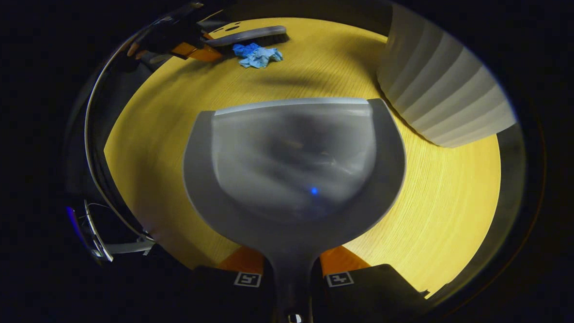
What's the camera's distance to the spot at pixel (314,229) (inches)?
4.7 inches
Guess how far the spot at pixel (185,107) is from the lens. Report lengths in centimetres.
20.0 centimetres
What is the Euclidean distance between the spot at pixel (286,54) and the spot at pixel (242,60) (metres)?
0.074 metres
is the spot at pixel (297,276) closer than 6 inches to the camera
yes
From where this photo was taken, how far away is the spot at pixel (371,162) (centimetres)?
13.7 centimetres
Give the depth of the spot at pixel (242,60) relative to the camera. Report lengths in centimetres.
19.7 centimetres
